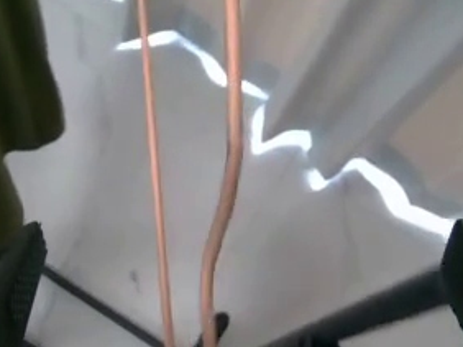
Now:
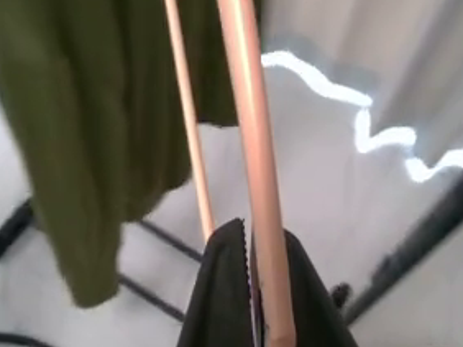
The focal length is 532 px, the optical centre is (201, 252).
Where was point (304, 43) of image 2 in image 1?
[198, 25]
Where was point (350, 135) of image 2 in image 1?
[244, 136]
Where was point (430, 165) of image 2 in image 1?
[329, 174]
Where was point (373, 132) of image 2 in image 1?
[268, 135]
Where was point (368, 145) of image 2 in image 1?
[262, 147]
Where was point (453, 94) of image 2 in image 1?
[353, 105]
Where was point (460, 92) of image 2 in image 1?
[360, 104]
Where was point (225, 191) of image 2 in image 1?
[101, 198]
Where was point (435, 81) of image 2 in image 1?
[336, 88]
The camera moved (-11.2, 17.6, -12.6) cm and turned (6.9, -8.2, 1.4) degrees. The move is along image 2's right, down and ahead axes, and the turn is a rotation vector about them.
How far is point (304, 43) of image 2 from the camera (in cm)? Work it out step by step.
Same point in image 1: (198, 25)
Lens distortion: small
Corrected for the turn = (198, 25) rotated by (-6.9, 8.2, -1.4) degrees = (269, 95)
Shift in y = 95 − 43 = 52 px
Pixels from centre = 95 − 252 = -157 px
Depth = (focal length × move down − pixels from centre × move ahead) / shift = (532 × 17.6 − (-157) × (-12.6)) / 52 = (9363.2 − 1978.2) / 52 = 7385 / 52 = 142.0 cm
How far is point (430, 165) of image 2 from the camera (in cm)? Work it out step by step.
Same point in image 1: (329, 174)
Lens distortion: small
Corrected for the turn = (329, 174) rotated by (-6.9, 8.2, -1.4) degrees = (410, 232)
Shift in y = 232 − 165 = 67 px
Pixels from centre = 232 − 252 = -20 px
Depth = (focal length × move down − pixels from centre × move ahead) / shift = (532 × 17.6 − (-20) × (-12.6)) / 67 = (9363.2 − 252) / 67 = 9111.2 / 67 = 136.0 cm
